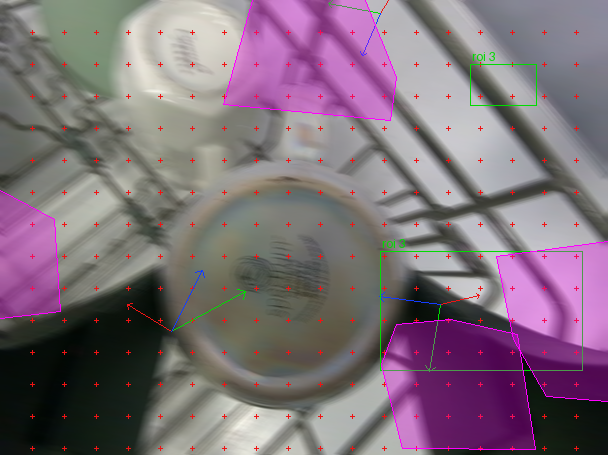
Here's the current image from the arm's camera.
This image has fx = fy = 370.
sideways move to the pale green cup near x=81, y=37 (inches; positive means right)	-5.0
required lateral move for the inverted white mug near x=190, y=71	left
